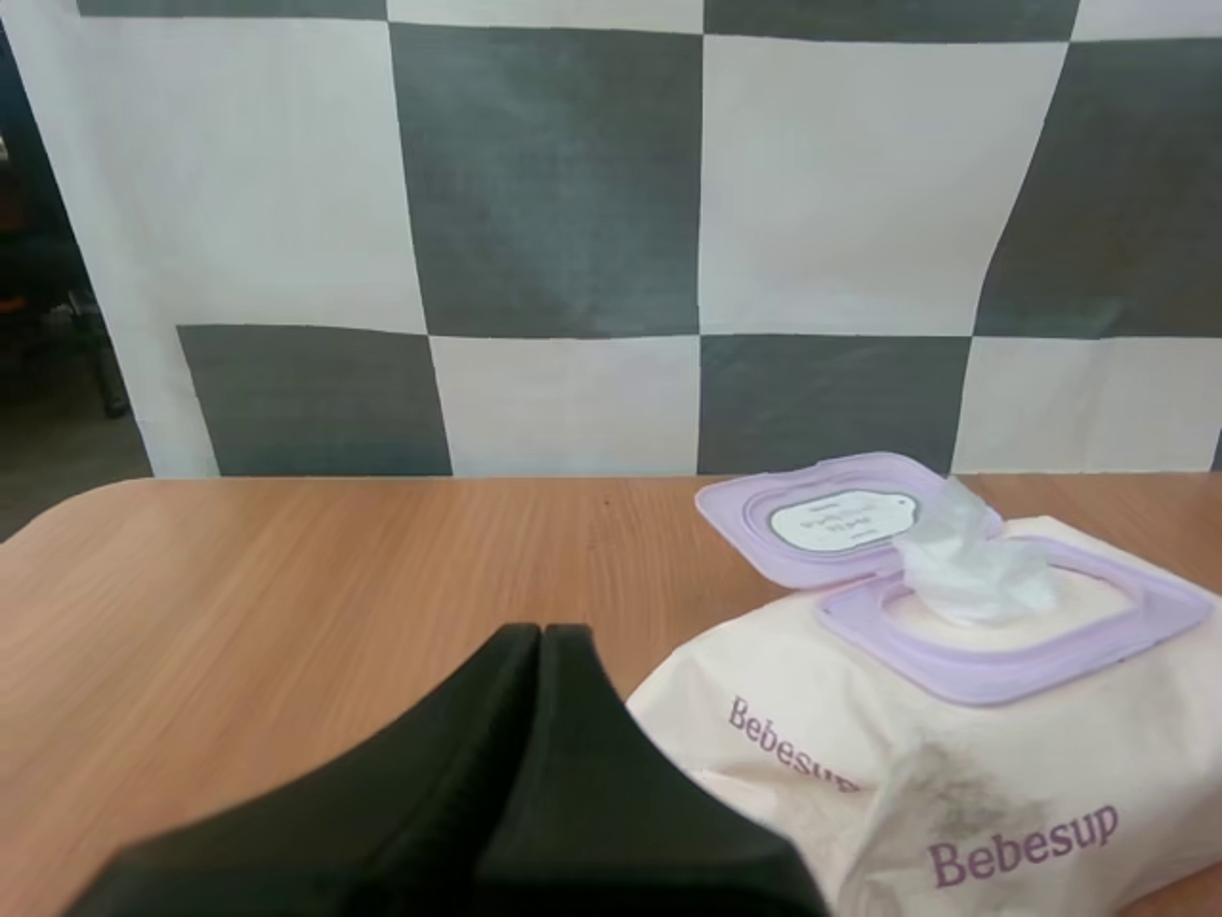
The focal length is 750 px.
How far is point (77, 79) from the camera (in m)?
0.364
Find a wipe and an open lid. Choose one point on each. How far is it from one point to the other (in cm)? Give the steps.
Wipe: pixel (972, 570), depth ≈ 22.1 cm
Open lid: pixel (825, 518), depth ≈ 28.2 cm
Gap in the image plane ≈ 2.9 cm
Depth gap = 28.2 - 22.1 = 6.1 cm
Distance = √(gap in the image plane² + depth gap²) = √(2.9² + 6.1²) = 6.8 cm
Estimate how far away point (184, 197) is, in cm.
39.1
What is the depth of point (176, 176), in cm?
38.5
